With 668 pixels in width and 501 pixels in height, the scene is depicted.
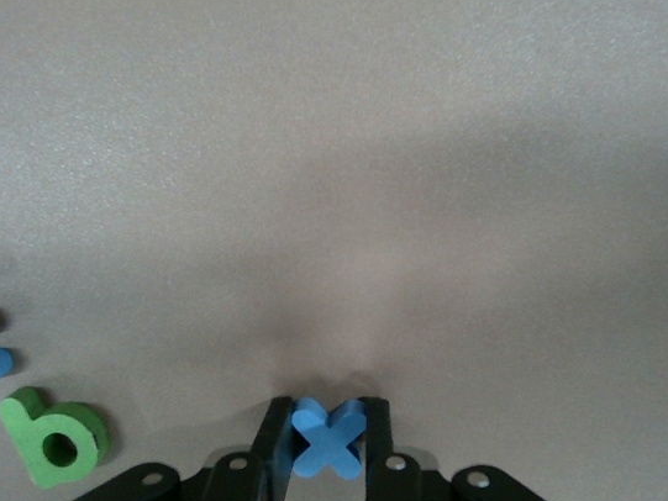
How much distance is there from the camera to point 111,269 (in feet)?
0.490

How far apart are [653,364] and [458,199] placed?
88mm

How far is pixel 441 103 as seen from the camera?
5.51 inches

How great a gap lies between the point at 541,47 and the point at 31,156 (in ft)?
0.498

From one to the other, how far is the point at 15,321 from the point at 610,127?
7.57 inches

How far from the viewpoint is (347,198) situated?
0.475 feet

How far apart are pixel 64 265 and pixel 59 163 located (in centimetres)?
3.1

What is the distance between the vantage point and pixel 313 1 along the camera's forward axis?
13.6 cm

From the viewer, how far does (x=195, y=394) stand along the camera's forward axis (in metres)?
0.156

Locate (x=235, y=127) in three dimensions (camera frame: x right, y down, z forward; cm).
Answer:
(-2.9, -3.6, 14.2)

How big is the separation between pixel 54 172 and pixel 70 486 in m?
0.104

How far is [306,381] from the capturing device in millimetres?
155

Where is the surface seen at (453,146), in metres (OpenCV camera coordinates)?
(0.036, -0.031, 0.142)

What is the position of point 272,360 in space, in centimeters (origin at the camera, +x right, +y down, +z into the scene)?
(-2.0, 3.5, 15.4)

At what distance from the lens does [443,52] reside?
13.8 cm

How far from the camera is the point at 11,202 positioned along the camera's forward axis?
0.146m

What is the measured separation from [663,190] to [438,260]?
0.073m

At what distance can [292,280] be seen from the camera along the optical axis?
0.489 feet
